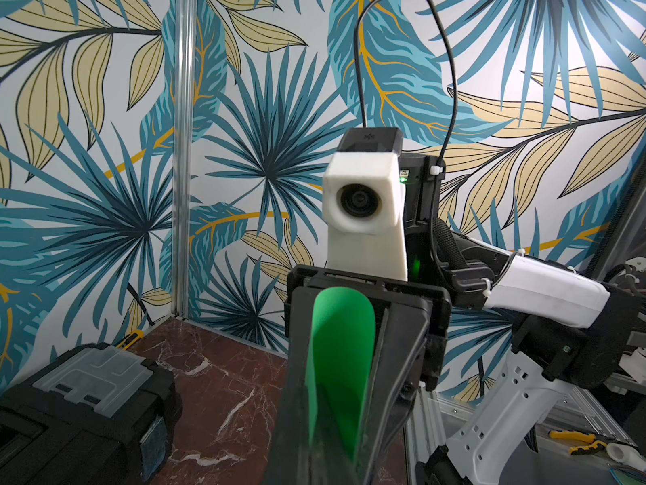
What depth does the camera see the spot at (x=581, y=403) at?

864 millimetres

Compute the depth of the spot at (x=324, y=72) in camera coordinates.

619 millimetres

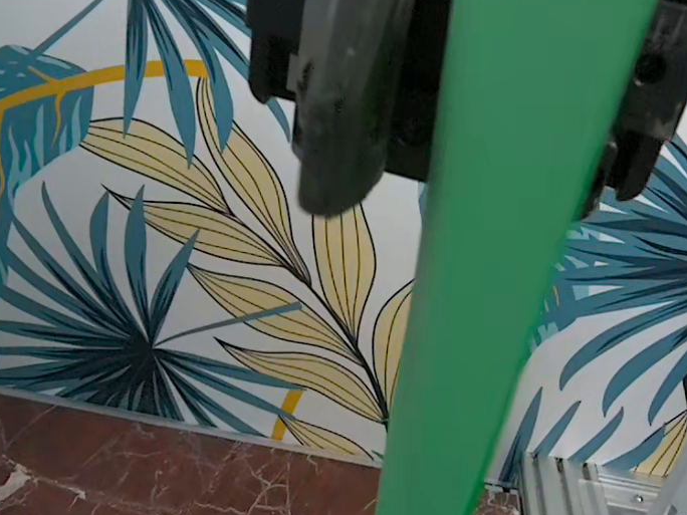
What depth does the camera see the spot at (x=124, y=348) at?

842 millimetres

Compute the depth of the spot at (x=243, y=432) in camera coordinates.

858 millimetres

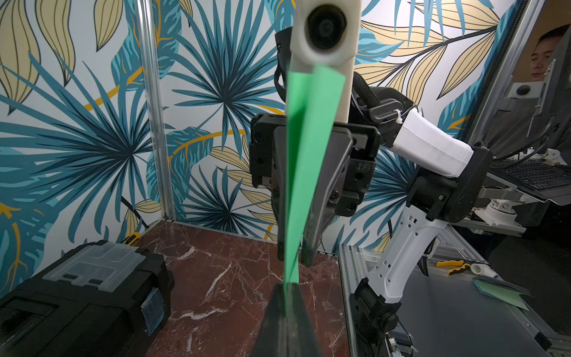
What depth does the camera see the spot at (x=125, y=97) at?

617 millimetres

Compute the depth of the spot at (x=409, y=80) in camera coordinates.

576 millimetres

